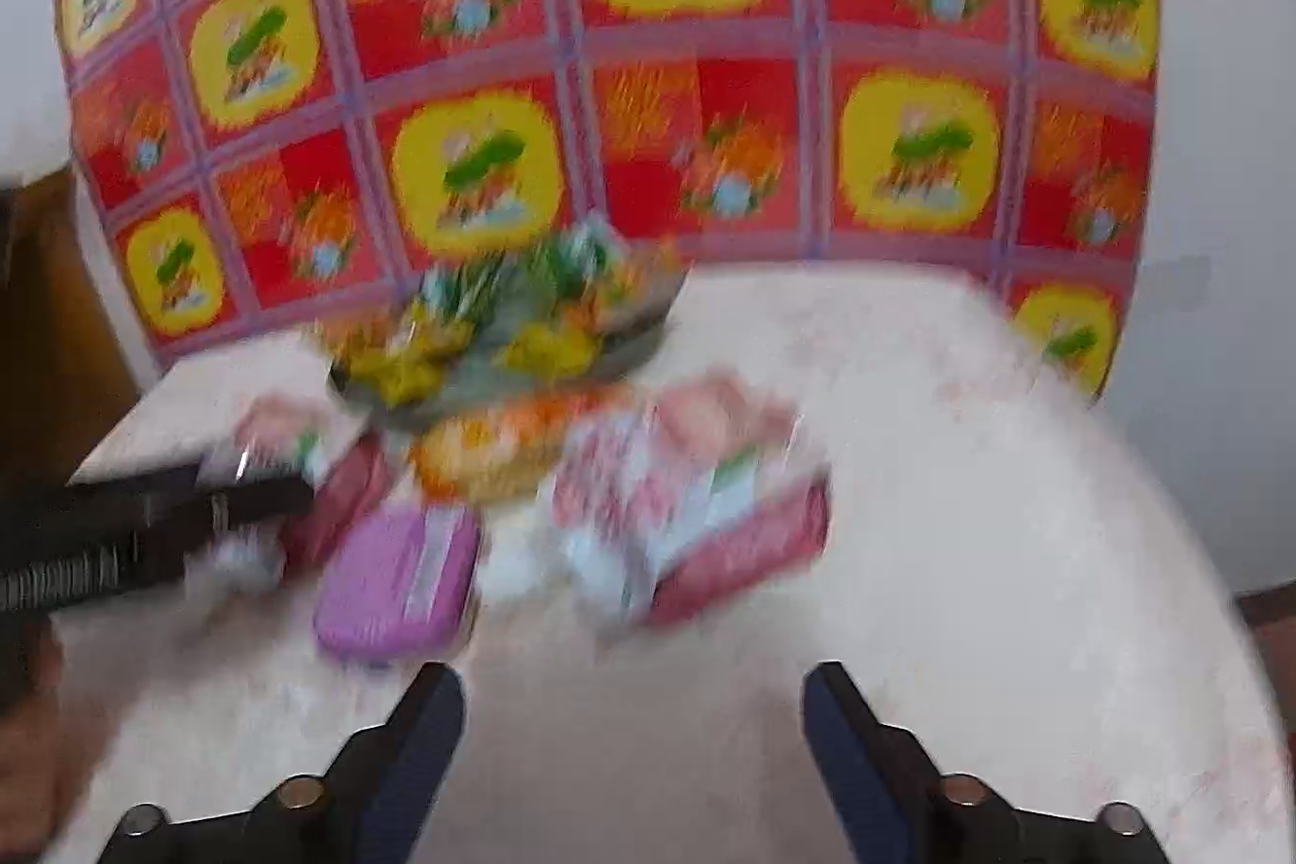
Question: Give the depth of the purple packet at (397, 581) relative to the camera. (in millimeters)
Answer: 156

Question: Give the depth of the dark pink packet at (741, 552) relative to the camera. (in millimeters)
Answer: 144

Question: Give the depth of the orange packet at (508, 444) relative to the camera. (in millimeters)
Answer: 189

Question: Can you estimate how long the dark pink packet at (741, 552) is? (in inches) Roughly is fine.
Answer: 2

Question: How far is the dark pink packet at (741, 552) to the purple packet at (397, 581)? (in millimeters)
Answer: 93

